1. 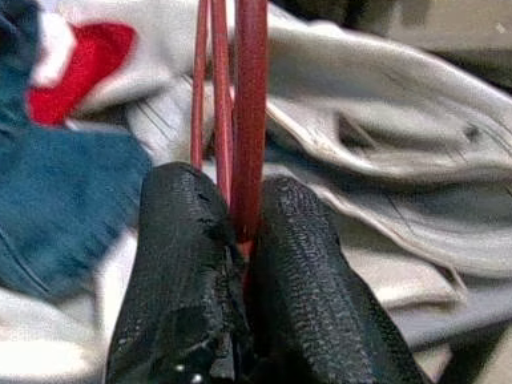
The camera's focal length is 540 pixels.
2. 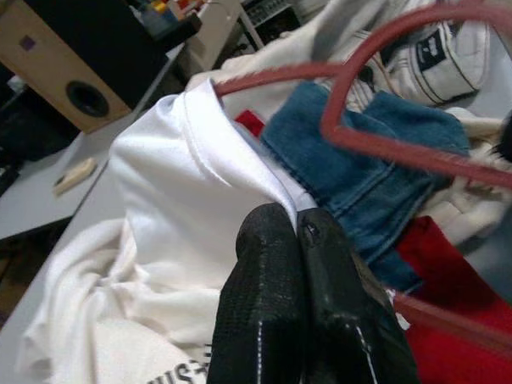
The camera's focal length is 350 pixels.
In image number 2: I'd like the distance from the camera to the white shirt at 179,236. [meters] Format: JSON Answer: {"result_m": 0.161}
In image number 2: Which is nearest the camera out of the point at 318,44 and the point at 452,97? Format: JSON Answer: {"result": "point at 452,97"}
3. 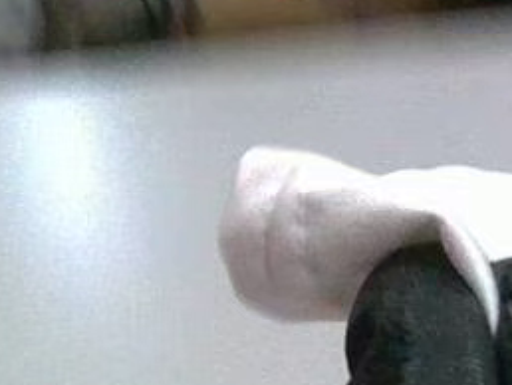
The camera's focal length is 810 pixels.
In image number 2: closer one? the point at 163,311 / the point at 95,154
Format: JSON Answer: {"result": "point at 163,311"}
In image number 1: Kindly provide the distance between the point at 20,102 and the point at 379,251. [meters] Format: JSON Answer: {"result_m": 0.201}
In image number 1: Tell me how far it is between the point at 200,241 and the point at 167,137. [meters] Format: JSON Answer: {"result_m": 0.279}
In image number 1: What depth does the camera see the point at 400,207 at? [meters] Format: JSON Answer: {"result_m": 0.312}
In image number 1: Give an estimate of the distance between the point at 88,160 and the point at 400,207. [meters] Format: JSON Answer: {"result_m": 0.174}
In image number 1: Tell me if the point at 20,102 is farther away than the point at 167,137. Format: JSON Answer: {"result": false}
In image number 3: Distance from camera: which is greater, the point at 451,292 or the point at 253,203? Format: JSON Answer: {"result": "point at 253,203"}
